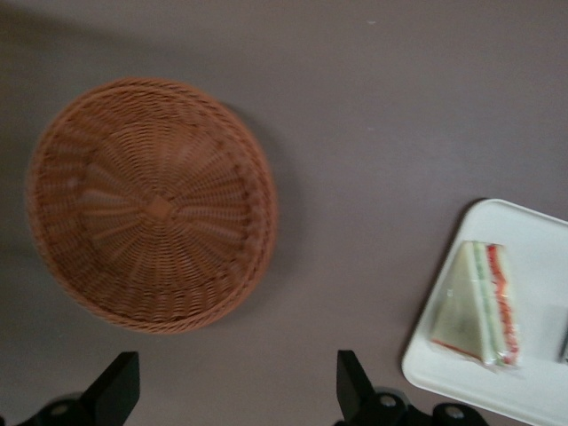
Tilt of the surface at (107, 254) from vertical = 86 degrees
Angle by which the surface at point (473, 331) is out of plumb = 3 degrees
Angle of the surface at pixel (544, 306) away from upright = 89 degrees
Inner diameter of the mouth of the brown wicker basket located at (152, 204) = 275mm
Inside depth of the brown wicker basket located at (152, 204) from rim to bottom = 47mm
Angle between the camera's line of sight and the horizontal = 82 degrees
